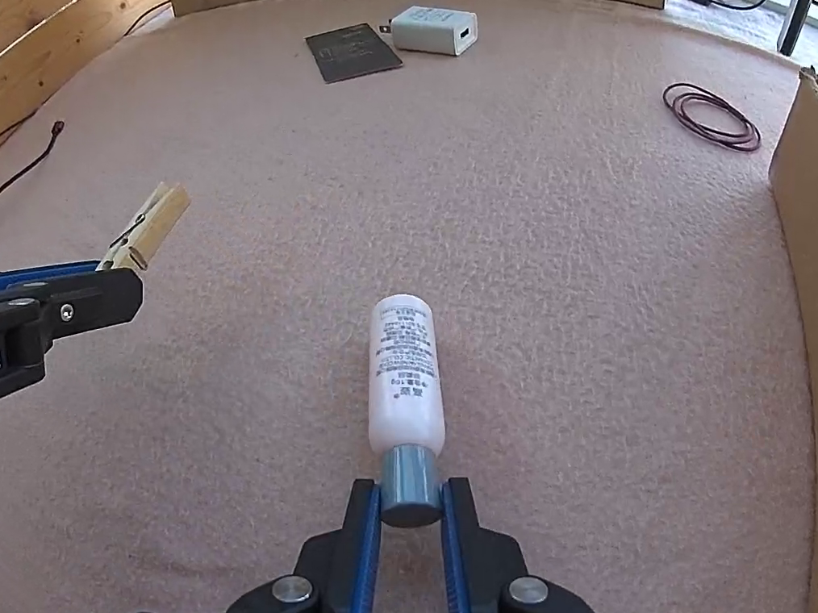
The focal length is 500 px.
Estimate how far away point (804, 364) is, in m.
0.14
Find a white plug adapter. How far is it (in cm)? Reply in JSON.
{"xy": [431, 30], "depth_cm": 26.3}
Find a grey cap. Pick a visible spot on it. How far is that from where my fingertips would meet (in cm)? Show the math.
Where the fingertips would meet: at (412, 502), depth ~ 12.9 cm
Grey cap: at (408, 477), depth ~ 11.0 cm
Forward = object depth - fingertip depth = 11.0 - 12.9 = -1.9 cm
Right of the fingertips ~ -0.1 cm
Down from the fingertips ~ -1.1 cm
Straight-line distance = sqrt(forward**2 + right**2 + down**2) = sqrt((-1.9)**2 + (-0.1)**2 + (-1.1)**2) = 2.2 cm
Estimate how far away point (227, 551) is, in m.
0.14
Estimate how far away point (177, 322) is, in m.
0.19
